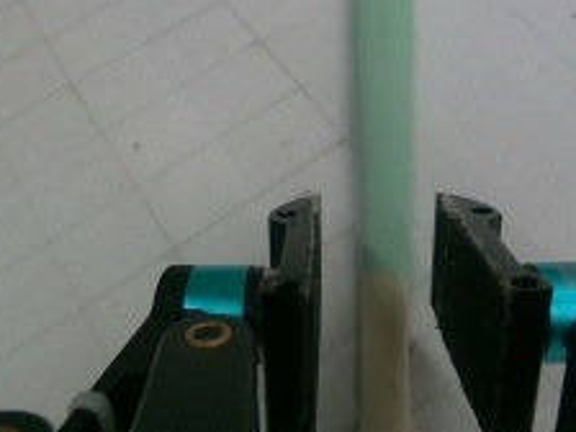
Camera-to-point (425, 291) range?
~11.4 cm.
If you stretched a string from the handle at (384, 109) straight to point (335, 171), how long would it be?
~1.8 cm.
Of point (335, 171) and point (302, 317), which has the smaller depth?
Point (302, 317).
